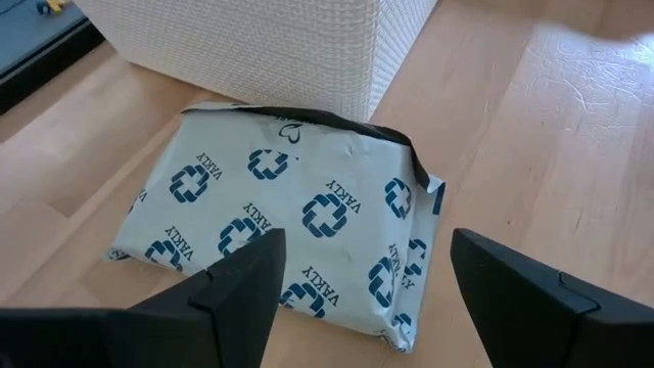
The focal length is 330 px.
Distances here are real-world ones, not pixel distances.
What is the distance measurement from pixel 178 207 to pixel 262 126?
0.231 ft

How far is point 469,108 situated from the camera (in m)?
0.272

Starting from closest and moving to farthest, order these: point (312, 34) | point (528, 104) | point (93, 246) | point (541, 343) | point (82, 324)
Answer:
point (82, 324)
point (541, 343)
point (312, 34)
point (93, 246)
point (528, 104)

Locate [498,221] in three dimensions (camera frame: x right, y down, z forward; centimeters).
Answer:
(11.3, 2.2, 22.0)

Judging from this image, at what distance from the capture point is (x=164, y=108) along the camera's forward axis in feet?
0.962

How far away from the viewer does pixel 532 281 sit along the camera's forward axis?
0.068m

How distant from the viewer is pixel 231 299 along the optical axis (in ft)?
0.215

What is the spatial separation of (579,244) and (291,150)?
7.57 inches

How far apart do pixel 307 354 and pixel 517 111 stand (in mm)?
242

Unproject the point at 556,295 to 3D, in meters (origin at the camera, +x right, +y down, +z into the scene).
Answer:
(0.043, 0.021, 0.062)

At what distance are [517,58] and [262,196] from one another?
267 millimetres

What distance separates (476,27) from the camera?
0.325 m

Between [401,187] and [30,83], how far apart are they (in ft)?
1.188

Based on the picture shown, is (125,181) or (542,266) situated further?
(125,181)

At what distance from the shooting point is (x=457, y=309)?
19.4 cm

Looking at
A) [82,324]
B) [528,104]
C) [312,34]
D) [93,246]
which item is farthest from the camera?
[528,104]

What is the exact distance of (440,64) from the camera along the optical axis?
0.300 m

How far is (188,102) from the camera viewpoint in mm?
295

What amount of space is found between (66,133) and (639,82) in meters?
0.492

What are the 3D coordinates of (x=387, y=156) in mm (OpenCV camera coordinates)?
(34, -18, 197)

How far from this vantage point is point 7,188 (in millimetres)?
259

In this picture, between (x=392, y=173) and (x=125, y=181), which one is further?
(x=125, y=181)
